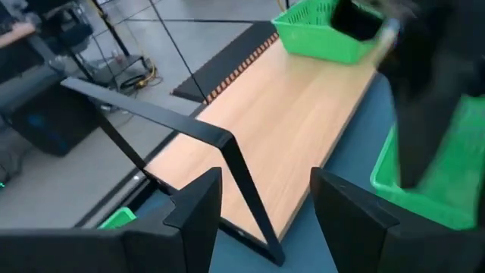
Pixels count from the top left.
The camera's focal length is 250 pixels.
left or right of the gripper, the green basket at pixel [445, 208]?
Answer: Should be right.
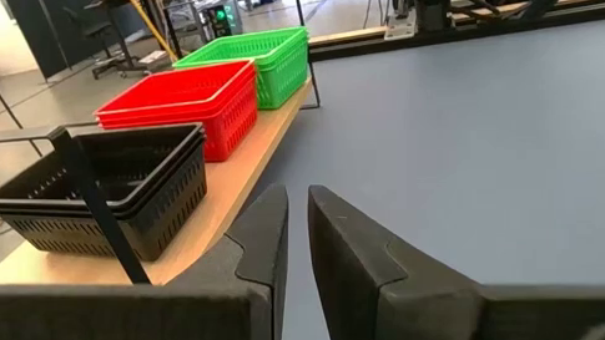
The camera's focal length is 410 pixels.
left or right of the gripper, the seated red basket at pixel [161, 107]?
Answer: Should be left.
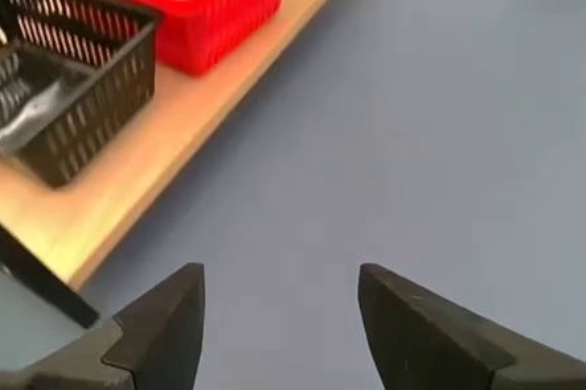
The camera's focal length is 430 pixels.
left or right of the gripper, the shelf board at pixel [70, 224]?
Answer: Should be left.
